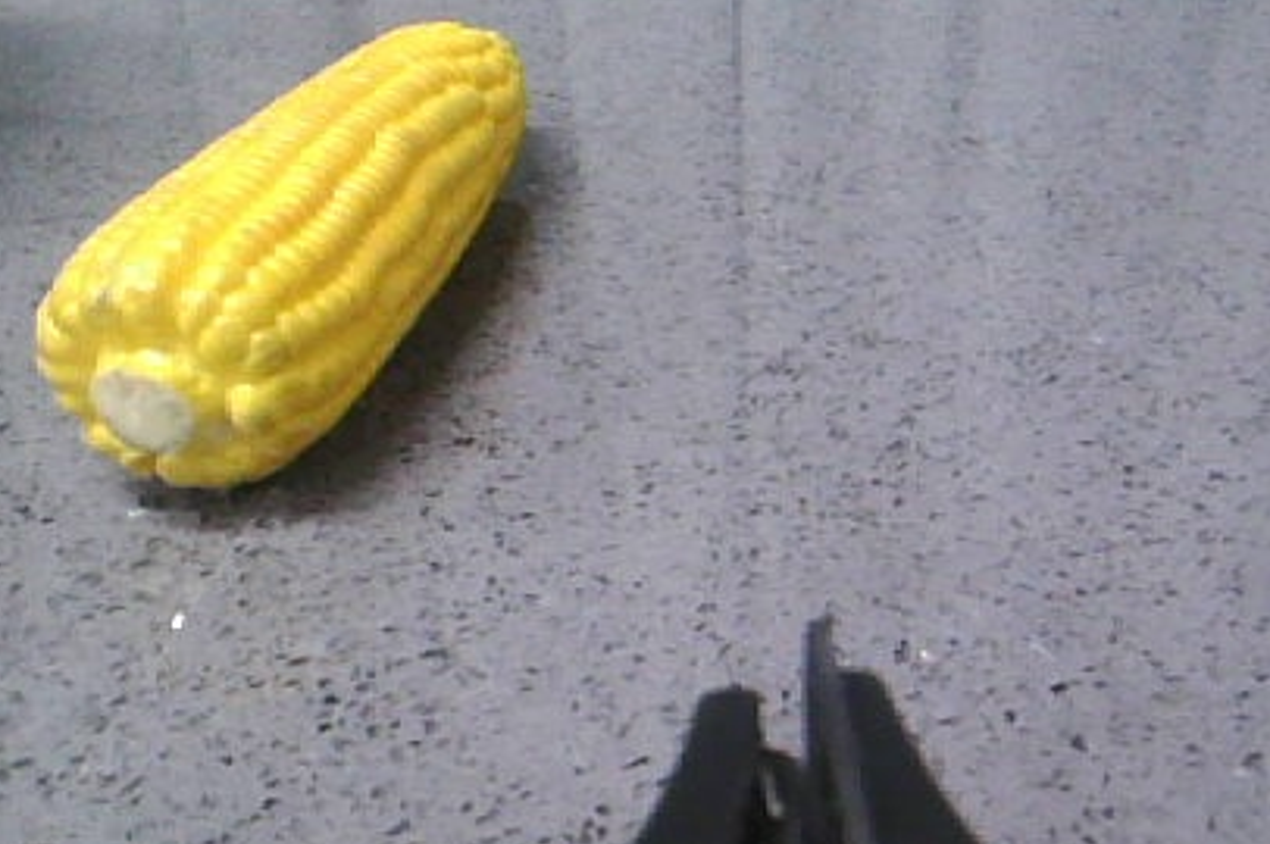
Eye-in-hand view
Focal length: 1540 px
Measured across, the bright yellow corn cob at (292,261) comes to 5.4 cm.
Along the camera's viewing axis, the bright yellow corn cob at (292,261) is 26.0 cm out.
